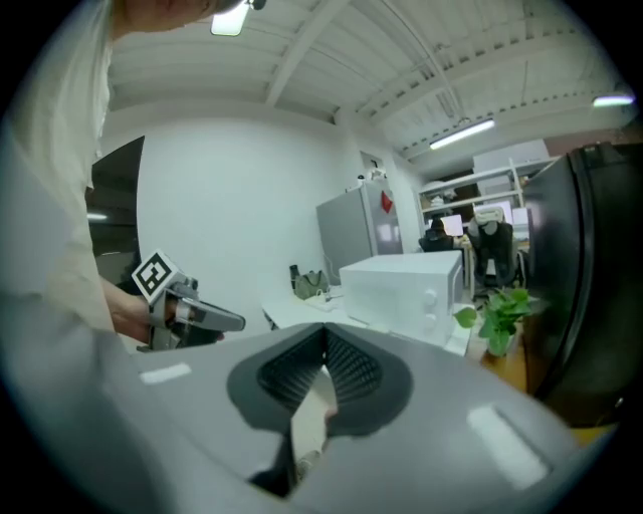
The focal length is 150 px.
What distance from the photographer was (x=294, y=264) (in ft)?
4.243

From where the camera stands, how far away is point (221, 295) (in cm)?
96.3

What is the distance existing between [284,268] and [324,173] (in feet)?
3.520

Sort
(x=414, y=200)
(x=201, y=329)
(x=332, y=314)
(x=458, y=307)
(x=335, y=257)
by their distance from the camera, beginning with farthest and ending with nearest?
(x=414, y=200)
(x=335, y=257)
(x=332, y=314)
(x=458, y=307)
(x=201, y=329)

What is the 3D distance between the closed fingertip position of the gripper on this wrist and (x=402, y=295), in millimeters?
445

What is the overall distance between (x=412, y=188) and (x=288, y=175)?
2877 millimetres

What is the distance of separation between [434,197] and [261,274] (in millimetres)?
3769

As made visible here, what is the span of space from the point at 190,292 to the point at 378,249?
100.2 centimetres

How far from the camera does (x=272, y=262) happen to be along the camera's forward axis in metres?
1.191

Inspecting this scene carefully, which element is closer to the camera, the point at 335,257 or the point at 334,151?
the point at 335,257

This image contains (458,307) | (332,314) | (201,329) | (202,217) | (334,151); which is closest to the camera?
(201,329)

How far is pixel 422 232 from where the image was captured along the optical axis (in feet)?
9.480

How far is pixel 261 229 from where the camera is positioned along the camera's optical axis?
3.801 feet

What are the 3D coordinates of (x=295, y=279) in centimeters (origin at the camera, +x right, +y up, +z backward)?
(-21.9, -22.0, -117.3)

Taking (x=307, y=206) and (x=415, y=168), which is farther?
(x=415, y=168)

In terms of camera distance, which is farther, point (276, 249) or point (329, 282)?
point (329, 282)

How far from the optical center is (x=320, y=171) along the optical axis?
4.923 feet

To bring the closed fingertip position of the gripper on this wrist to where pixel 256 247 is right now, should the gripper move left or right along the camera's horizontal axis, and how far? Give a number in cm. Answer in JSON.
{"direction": "left", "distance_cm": 51.7}

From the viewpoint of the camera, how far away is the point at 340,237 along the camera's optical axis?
1244mm

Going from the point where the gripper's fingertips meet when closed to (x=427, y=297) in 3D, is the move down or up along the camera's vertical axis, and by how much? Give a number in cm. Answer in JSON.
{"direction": "down", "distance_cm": 7.7}

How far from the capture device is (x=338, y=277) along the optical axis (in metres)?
1.353

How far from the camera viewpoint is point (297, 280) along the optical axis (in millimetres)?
1143

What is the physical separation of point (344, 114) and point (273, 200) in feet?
5.237

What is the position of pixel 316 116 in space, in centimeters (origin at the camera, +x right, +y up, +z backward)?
(-8.9, 177.8, -161.1)

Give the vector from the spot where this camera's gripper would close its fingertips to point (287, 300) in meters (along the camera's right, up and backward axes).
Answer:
(-0.271, -0.328, -1.024)

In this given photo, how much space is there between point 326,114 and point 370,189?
164.6 cm

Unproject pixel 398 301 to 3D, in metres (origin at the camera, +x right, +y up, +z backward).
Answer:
(0.252, -0.169, -0.469)
